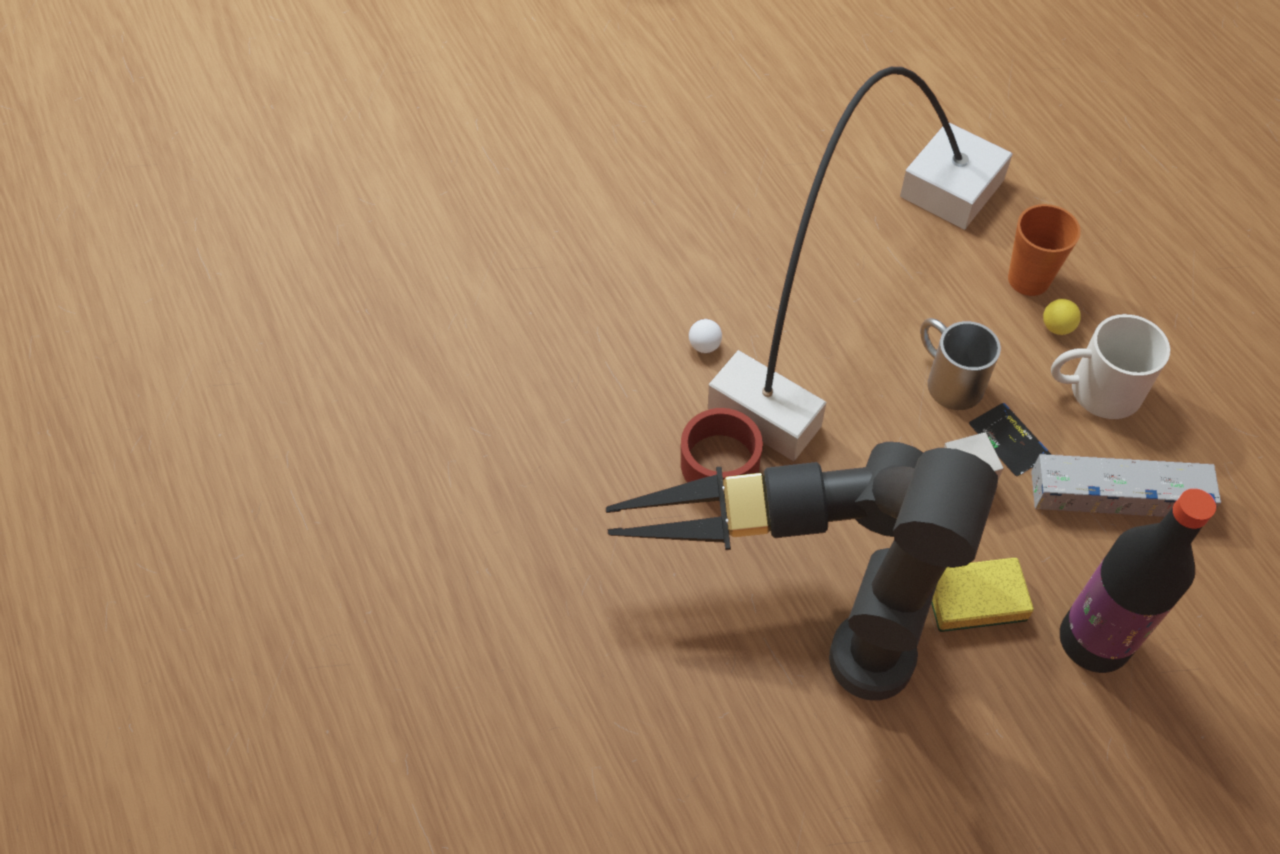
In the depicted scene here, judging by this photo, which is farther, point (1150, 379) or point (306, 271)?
point (306, 271)

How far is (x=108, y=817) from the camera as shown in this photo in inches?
49.53

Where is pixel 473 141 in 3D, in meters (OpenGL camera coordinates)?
(-0.227, 0.389, -1.730)

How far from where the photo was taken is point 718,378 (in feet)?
4.770

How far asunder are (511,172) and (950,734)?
91.3 centimetres

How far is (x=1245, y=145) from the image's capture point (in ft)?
5.584

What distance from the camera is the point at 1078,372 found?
4.860 ft

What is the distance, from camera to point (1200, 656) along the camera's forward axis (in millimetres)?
1326

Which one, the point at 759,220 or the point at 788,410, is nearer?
the point at 788,410

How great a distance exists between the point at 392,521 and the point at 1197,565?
88.7cm

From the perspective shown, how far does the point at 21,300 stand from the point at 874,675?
3.745 ft

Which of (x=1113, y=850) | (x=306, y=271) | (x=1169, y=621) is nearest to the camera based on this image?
(x=1113, y=850)

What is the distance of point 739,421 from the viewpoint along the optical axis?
4.721ft

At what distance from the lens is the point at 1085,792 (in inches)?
49.39

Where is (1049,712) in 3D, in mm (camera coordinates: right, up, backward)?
(419, -292, -1298)

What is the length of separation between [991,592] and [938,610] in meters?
0.059

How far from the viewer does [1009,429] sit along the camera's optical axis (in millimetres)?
1474
